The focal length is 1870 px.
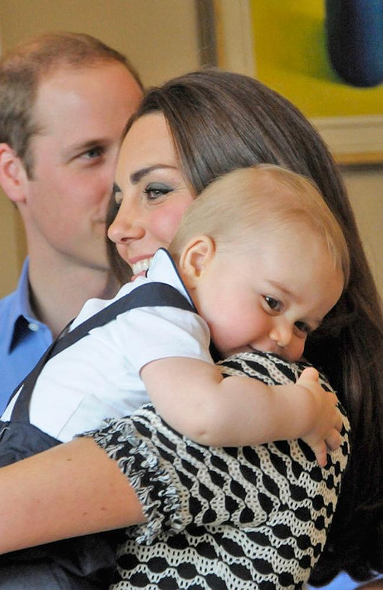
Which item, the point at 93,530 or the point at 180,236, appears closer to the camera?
the point at 93,530

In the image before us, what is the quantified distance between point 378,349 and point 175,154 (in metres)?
0.47

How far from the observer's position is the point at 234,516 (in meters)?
2.21

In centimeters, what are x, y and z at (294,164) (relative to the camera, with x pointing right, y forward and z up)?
(16, 291, 20)

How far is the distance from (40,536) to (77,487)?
80 mm

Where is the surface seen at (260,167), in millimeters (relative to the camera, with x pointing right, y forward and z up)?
(99, 2707, 185)

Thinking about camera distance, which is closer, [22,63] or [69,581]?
[69,581]

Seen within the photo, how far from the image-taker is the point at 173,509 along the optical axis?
2.11 metres

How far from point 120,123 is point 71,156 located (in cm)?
18

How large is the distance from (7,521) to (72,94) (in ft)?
9.24

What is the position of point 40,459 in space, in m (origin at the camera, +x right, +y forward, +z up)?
(-0.17, 2.10, -0.19)

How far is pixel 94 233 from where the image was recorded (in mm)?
4734

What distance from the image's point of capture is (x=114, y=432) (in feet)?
7.14

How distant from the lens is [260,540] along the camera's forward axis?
228 cm

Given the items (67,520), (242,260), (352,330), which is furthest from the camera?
(352,330)

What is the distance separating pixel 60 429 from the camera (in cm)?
232

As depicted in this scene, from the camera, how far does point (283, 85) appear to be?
6.05 m

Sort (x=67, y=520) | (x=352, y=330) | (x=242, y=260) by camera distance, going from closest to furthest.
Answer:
(x=67, y=520) < (x=242, y=260) < (x=352, y=330)

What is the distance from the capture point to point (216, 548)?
2250 mm

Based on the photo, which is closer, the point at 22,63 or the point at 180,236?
the point at 180,236

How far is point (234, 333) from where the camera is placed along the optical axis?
95.8 inches

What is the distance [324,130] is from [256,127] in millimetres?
3254

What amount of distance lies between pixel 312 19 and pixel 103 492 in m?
4.17
